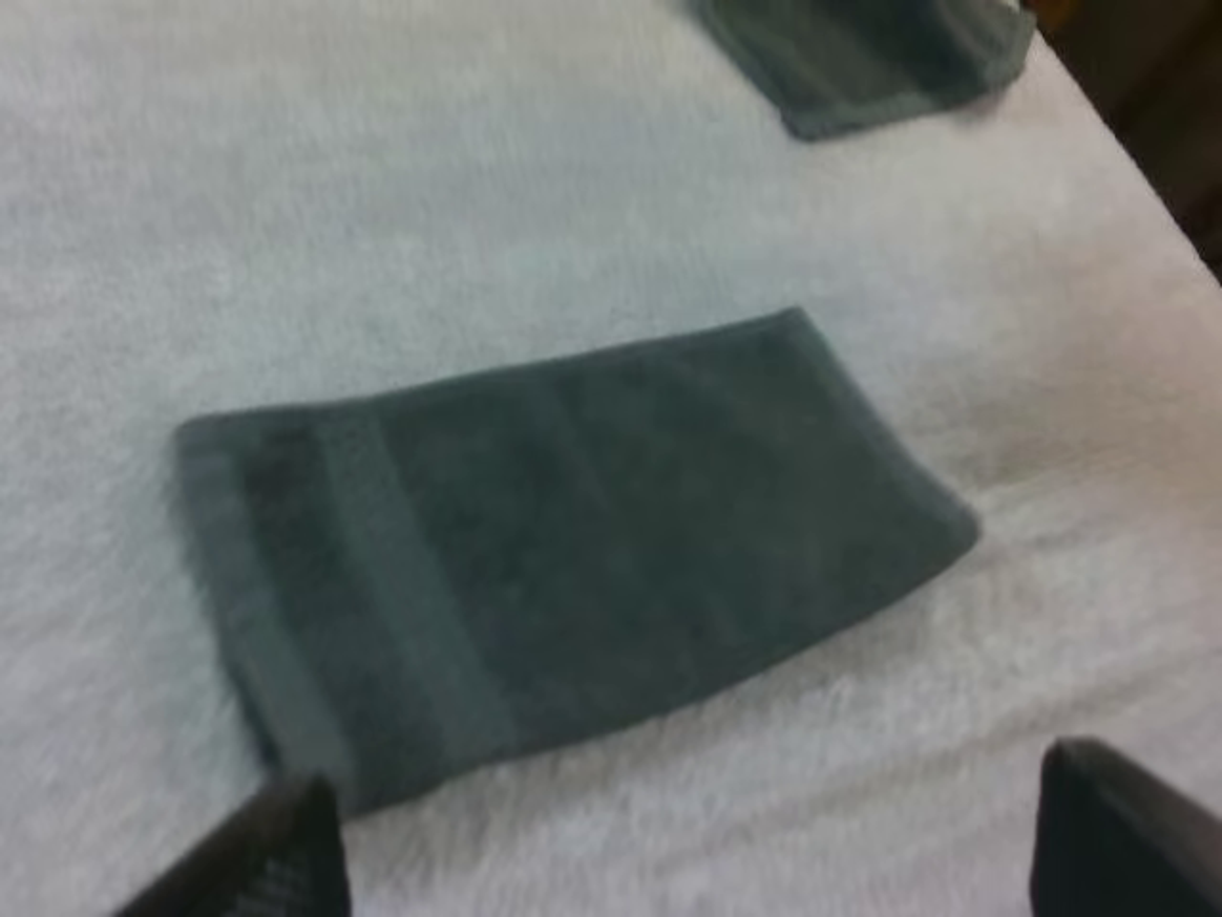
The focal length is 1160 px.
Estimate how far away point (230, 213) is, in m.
0.410
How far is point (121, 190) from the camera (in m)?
0.395
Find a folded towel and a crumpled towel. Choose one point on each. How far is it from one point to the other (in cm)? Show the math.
Folded towel: pixel (556, 545), depth ≈ 42.2 cm
Crumpled towel: pixel (869, 58), depth ≈ 57.9 cm
Offset in the image plane ≈ 27.3 cm
Depth offset = 57.9 − 42.2 = 15.7 cm
Straight-line distance = √(offset in the image plane² + depth offset²) = √(27.3² + 15.7²) = 31.5 cm
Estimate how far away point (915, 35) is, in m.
0.591
